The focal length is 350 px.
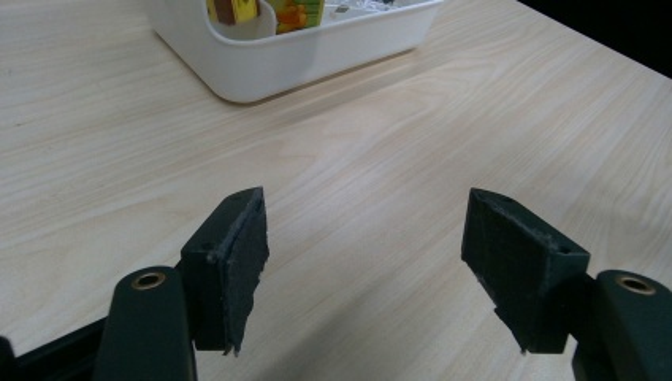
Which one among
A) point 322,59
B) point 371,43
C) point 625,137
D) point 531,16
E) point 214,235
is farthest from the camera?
point 531,16

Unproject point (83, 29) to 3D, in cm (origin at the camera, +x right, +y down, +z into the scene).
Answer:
(-18.9, -12.0, 25.4)

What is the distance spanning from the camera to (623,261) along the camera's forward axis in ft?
0.694

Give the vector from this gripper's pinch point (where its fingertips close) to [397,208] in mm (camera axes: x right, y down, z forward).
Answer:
(27, 3, 91)

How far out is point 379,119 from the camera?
25.3 cm

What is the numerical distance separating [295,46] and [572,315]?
0.660 feet

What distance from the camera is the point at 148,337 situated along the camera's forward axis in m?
0.053

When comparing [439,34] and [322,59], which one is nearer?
[322,59]

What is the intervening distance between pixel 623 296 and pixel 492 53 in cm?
35.7

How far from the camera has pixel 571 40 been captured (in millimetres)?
421

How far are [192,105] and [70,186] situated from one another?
8.5 cm

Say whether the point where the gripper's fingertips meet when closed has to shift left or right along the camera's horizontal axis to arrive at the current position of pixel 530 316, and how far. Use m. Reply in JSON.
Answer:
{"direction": "right", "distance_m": 0.032}

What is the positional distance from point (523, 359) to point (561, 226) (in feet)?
0.328

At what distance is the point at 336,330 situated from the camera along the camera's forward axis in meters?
0.153

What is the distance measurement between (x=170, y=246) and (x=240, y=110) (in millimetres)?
107

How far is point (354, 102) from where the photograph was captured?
261mm

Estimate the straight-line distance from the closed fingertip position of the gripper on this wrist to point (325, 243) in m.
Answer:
0.071

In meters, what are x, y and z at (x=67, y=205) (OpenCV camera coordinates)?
(-0.130, 0.007, 0.166)

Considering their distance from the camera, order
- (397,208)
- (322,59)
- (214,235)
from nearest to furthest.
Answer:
(214,235) → (397,208) → (322,59)

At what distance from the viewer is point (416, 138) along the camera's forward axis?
247 millimetres

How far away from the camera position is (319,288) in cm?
16.5

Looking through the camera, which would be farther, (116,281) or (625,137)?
(625,137)

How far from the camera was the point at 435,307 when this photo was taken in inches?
6.67

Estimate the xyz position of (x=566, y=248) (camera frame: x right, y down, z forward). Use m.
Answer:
(0.047, 0.012, 0.069)

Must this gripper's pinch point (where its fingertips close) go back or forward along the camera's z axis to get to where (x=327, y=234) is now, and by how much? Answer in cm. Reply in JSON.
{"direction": "forward", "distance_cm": 7.1}

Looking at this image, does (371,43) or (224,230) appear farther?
(371,43)

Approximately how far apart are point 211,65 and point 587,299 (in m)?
0.214
